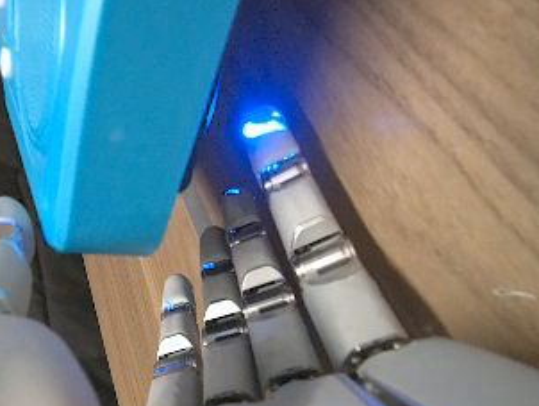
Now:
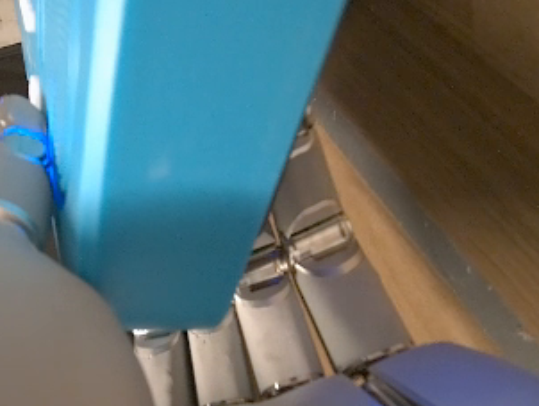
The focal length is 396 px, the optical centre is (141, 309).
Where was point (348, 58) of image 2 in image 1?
hidden
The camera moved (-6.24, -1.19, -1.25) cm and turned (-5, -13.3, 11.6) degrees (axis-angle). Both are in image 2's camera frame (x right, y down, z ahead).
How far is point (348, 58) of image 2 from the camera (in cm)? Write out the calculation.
Match in image 1: hidden, so can't triangulate
Depth: about 22.7 cm
